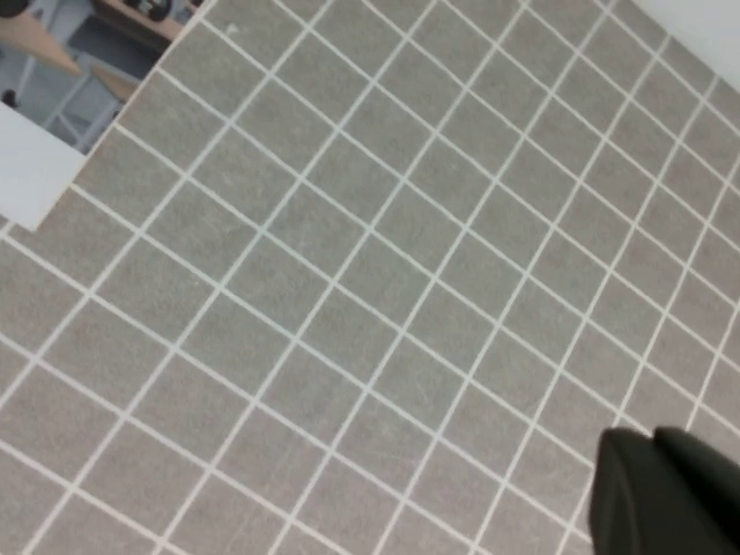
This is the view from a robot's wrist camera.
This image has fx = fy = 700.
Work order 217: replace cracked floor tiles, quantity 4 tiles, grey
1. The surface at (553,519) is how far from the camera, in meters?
0.415 meters
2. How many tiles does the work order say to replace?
4 tiles
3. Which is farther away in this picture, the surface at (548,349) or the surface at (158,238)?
the surface at (548,349)
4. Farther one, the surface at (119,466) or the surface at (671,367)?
the surface at (671,367)
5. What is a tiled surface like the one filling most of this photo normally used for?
Covering a floor, wall or counter
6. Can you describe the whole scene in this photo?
The photo looks at a grey-brown surface covered with a grid of pale lines. A flat white piece lies at the left edge, with a cluttered area of grey and tan parts above it. There is a dark shape in the lower right corner and a plain white area in the upper right corner.
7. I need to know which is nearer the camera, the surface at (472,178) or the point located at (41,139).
the point located at (41,139)
